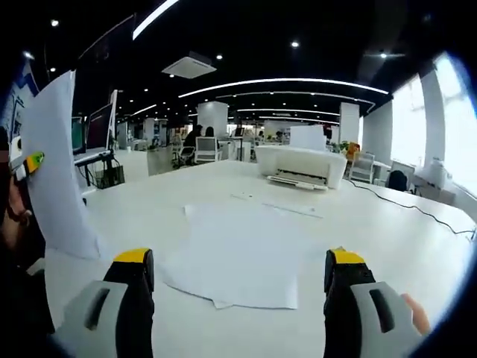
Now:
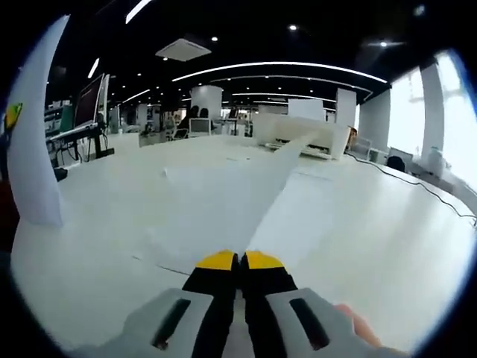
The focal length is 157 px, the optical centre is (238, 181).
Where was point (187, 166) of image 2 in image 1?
[199, 205]
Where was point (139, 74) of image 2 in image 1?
[145, 90]
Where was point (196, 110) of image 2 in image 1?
[202, 128]
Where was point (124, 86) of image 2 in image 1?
[131, 101]
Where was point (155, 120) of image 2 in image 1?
[162, 134]
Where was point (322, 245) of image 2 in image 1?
[296, 280]
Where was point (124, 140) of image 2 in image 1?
[133, 159]
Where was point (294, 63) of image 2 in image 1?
[297, 79]
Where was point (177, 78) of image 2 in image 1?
[183, 94]
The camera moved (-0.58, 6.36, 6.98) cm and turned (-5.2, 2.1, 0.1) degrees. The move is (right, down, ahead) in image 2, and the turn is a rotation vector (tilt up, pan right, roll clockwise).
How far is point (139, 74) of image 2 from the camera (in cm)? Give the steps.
In image 1: (145, 90)
Lens distortion: too large to triangulate
Estimated depth ≈ 332.0 cm
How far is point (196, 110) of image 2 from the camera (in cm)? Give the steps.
In image 1: (202, 128)
Lens distortion: too large to triangulate
Estimated depth ≈ 301.8 cm
